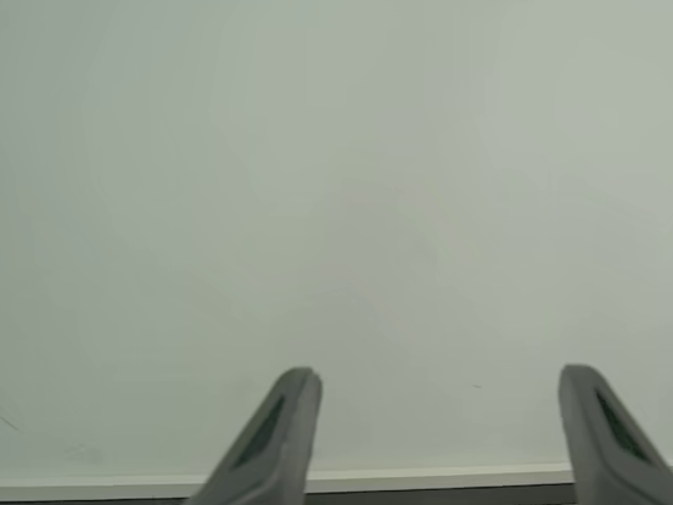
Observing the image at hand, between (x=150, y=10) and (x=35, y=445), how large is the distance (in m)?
0.492

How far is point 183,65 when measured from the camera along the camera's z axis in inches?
22.40

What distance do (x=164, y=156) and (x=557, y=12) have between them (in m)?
0.386

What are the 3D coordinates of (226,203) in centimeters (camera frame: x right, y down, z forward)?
(-10.4, -4.5, 61.0)

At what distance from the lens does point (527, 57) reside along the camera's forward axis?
0.560m

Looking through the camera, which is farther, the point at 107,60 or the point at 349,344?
the point at 349,344

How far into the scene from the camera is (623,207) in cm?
60.8

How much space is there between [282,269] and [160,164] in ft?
0.494

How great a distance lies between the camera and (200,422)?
0.698 metres

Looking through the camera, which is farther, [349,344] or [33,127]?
[349,344]

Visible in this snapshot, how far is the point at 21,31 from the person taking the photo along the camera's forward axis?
56.2 centimetres

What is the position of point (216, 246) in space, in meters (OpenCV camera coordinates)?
(-0.118, -0.004, 0.625)

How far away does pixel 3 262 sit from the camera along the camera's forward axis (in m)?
0.632

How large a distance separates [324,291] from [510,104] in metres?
0.266

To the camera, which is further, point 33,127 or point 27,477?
point 27,477

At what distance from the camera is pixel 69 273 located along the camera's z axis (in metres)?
0.635

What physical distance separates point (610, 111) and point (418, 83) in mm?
194

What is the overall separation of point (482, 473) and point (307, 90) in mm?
501

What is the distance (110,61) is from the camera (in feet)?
1.867

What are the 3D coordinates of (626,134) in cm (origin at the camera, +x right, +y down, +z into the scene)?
(29.2, -12.1, 58.2)

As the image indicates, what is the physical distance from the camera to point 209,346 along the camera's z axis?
2.180 ft
